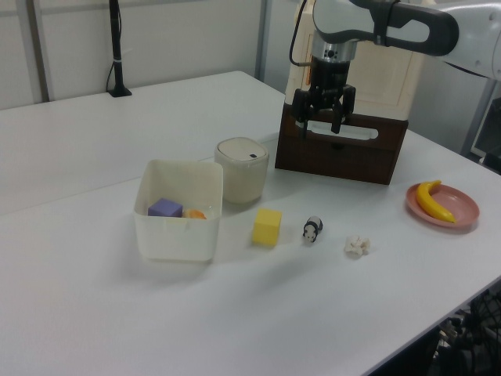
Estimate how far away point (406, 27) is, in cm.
69.3
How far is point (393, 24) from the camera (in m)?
0.706
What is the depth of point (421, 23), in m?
0.678
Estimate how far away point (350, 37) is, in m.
0.774
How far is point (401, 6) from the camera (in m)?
0.702
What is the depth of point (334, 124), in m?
1.058
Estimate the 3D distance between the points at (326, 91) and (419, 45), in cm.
30.5
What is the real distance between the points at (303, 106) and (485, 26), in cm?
39.2
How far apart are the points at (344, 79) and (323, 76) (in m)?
0.046
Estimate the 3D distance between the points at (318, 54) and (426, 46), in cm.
28.1
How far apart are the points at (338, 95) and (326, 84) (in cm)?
6.1
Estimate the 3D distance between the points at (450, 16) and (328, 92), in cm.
34.7
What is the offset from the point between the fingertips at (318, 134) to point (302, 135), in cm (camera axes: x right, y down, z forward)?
-3.9, 0.7, -3.0
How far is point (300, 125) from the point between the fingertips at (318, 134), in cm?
6.3
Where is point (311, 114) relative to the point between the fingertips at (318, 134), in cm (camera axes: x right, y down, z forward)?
-2.4, -3.5, -5.3
